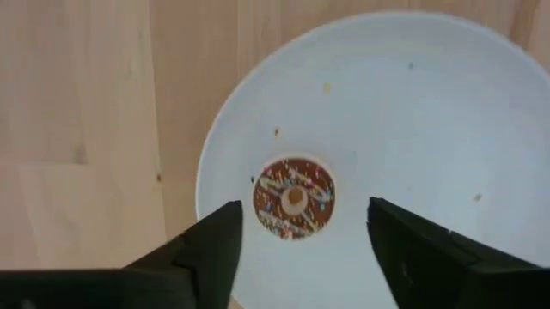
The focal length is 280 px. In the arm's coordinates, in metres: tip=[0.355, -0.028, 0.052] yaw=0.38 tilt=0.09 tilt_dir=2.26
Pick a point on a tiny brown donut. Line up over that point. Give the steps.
Tiny brown donut: at (293, 196)
Going straight down, the gripper lands at: (299, 176)
Error right in the image: about -0.003 m
Error up in the image: about -0.012 m
Image right, in the arm's axes = (cos(yaw), sin(yaw)) = (cos(0.38), sin(0.38)) = (0.929, 0.371)
Image up, in the arm's axes = (-sin(yaw), cos(yaw)) = (-0.371, 0.929)
Move = error right * image right + error up * image up = -0.003 * (0.929, 0.371) + (-0.012) * (-0.371, 0.929) = (0.002, -0.012) m
New position = tip + move = (0.355, -0.028) + (0.002, -0.012) = (0.357, -0.040) m
Length of the move = sqrt(0.002^2 + (-0.012)^2) = 0.012 m
Lined up already (within 0.02 m)? 0.012 < 0.02, so yes
